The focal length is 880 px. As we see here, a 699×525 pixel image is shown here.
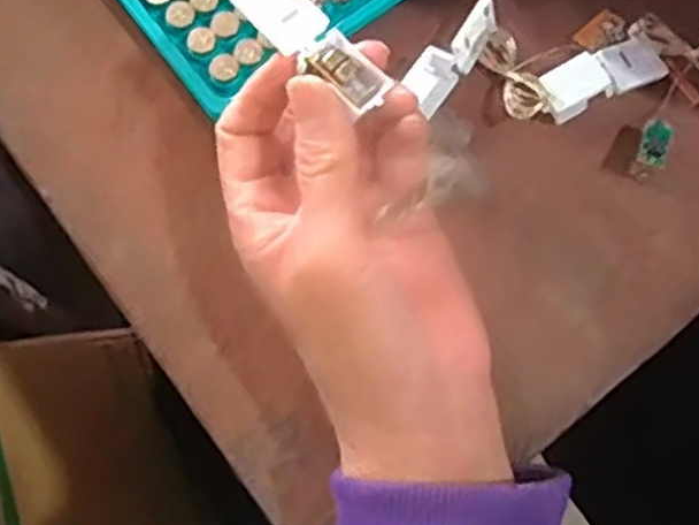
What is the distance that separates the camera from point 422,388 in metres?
0.269

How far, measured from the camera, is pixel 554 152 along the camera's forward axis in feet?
1.135

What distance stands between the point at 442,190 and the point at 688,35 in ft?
0.400

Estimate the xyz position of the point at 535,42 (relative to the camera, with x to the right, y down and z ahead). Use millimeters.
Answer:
(77, -92, 358)

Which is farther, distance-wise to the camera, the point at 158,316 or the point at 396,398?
the point at 158,316

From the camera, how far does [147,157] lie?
1.153 ft

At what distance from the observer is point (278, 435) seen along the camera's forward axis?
0.319 metres

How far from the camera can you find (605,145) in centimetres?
34.7

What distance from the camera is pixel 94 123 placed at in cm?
35.4

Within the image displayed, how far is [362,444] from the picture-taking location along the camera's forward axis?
0.901 ft

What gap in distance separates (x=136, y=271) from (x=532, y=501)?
165 millimetres

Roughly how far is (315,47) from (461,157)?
3.77 inches

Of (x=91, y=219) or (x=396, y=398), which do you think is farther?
(x=91, y=219)

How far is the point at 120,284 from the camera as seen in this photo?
334 mm

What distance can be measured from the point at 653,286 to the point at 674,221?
0.089ft

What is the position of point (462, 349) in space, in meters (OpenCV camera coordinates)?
(0.036, 0.027, 0.287)

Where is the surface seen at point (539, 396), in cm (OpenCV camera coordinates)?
(6.9, 4.7, 32.4)

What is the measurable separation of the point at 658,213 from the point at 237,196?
16.4 cm

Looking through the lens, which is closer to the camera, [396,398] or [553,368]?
[396,398]

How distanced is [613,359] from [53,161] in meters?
0.229

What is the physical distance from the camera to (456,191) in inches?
13.40
